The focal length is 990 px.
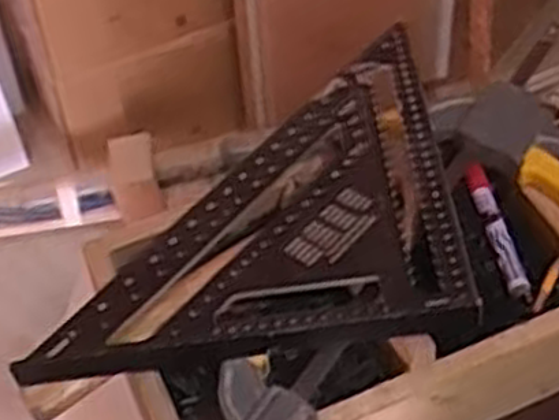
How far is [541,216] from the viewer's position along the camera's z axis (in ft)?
2.444

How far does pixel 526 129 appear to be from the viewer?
0.766 meters

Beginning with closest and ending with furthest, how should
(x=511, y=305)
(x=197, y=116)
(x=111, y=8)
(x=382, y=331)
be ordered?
1. (x=382, y=331)
2. (x=511, y=305)
3. (x=111, y=8)
4. (x=197, y=116)

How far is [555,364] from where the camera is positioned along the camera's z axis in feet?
2.392

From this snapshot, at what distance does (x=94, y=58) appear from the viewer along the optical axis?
167.0cm

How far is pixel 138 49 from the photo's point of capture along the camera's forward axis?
1.668 metres

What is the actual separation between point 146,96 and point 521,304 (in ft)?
3.716

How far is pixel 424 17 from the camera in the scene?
1765 mm

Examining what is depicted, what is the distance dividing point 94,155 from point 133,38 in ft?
0.711

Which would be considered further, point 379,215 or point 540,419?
point 540,419

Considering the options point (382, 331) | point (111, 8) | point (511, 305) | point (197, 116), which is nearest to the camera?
point (382, 331)

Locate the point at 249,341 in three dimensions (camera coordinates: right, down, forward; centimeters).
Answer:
(-1.9, 8.4, 63.7)

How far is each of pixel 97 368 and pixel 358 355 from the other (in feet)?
0.610

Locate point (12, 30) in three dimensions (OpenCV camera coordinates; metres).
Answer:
(-0.463, -0.311, 1.714)

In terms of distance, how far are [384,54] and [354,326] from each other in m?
0.260

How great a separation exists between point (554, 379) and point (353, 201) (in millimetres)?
213

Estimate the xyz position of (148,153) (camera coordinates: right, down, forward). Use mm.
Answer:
(-213, -91, 1603)

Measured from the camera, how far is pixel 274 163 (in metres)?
0.739

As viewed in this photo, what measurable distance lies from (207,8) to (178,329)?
41.92 inches

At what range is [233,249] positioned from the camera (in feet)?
2.299

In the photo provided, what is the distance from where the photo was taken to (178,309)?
67.8 cm

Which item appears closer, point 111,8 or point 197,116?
point 111,8
